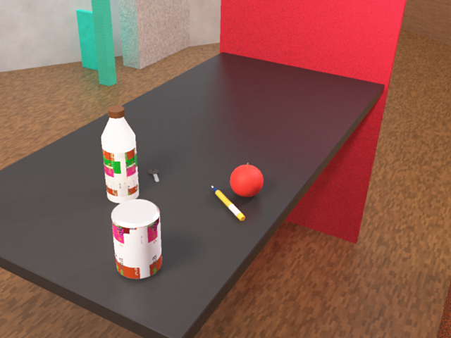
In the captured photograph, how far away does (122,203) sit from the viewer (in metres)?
0.81

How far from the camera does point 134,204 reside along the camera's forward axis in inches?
31.96

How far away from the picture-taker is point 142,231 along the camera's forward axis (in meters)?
0.77

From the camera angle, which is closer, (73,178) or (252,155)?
(73,178)

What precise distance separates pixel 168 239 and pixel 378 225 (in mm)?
1325

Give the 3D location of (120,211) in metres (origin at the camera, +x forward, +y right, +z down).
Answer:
(0.794, -0.163, 0.066)

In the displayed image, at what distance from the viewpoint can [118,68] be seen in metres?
3.49

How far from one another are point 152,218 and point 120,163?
0.712 ft

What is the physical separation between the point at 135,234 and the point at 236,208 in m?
0.26

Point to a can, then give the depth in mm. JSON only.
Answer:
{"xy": [137, 238], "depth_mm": 778}

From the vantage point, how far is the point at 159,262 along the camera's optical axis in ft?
2.74

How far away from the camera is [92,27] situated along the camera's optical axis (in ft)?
10.80

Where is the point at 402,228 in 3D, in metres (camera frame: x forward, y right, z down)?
(2.019, 0.693, 0.234)

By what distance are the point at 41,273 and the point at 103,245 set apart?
4.43 inches

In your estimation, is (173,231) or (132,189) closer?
(173,231)

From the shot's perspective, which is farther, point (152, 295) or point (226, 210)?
point (226, 210)

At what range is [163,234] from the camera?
0.93m

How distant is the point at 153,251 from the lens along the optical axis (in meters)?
0.81
